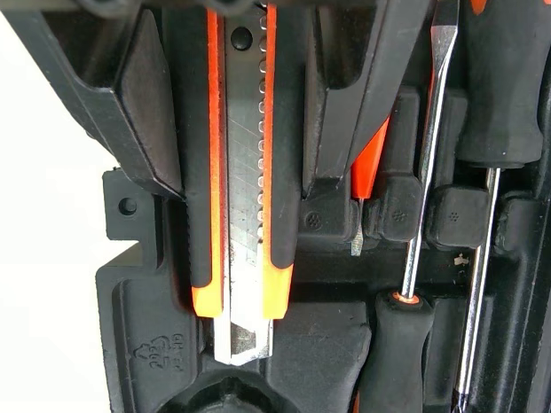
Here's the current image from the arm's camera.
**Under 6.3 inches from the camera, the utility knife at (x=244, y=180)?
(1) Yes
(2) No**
(1) Yes

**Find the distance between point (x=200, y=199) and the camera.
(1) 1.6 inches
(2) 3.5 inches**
(2) 3.5 inches

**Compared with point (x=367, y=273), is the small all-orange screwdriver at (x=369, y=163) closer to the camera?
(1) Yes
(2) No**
(1) Yes

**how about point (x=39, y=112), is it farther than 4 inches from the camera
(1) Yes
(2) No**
(1) Yes

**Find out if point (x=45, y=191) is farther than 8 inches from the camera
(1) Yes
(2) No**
(2) No

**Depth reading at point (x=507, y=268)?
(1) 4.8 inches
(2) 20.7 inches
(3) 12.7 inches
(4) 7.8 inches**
(1) 4.8 inches

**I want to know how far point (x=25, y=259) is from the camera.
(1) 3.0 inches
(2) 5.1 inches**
(2) 5.1 inches

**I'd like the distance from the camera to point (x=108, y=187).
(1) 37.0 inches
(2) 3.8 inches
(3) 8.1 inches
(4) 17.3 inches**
(2) 3.8 inches

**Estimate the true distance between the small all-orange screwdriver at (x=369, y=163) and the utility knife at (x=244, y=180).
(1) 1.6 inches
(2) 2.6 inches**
(1) 1.6 inches

